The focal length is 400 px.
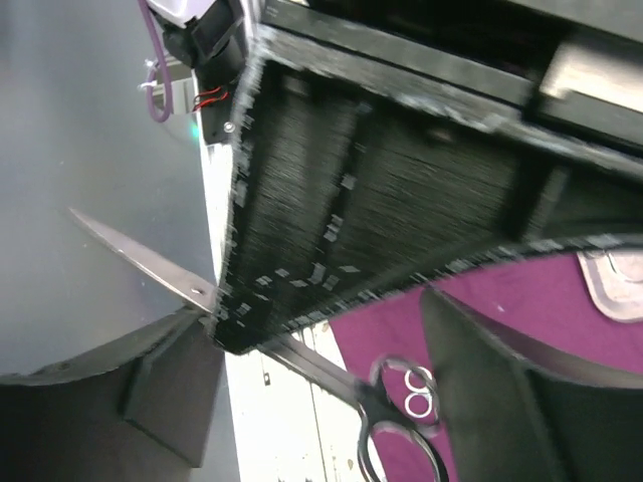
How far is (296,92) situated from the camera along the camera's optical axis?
77 mm

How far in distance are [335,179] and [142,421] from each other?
63 mm

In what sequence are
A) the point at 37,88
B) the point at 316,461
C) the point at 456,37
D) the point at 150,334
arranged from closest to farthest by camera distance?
the point at 456,37
the point at 150,334
the point at 316,461
the point at 37,88

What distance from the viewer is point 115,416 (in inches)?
2.71

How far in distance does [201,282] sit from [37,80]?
1.937ft

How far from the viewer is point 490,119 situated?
6.5cm

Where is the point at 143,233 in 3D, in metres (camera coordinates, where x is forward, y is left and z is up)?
(0.487, 0.231, 0.017)

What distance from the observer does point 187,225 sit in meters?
0.484

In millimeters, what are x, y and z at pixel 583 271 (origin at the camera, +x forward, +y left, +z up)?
(433, -281, -27)

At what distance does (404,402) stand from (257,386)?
165 millimetres

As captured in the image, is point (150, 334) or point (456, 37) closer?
point (456, 37)

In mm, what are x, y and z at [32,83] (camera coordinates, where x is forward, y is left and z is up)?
(538, 410, 226)

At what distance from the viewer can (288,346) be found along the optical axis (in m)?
0.119

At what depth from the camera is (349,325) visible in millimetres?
449

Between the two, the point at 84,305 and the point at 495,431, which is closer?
the point at 495,431

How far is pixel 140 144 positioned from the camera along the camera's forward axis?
1.669 ft

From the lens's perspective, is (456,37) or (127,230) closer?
(456,37)

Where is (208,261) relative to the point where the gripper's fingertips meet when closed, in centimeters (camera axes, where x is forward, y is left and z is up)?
(32.5, 14.4, 0.1)

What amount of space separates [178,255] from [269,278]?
0.417m

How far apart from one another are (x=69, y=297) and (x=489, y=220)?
0.535 meters

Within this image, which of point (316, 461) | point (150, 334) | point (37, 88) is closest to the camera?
point (150, 334)

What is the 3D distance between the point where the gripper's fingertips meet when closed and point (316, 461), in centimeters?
35.4

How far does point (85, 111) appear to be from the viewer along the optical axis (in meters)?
0.524

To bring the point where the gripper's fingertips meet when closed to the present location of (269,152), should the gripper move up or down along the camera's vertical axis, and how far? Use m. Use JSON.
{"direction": "up", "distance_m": 0.038}

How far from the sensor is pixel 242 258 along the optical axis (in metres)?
0.096

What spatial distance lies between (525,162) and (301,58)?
4.6 centimetres

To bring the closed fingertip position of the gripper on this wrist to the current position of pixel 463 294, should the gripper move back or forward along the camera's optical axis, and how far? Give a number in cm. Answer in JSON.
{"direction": "forward", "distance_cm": 29.4}
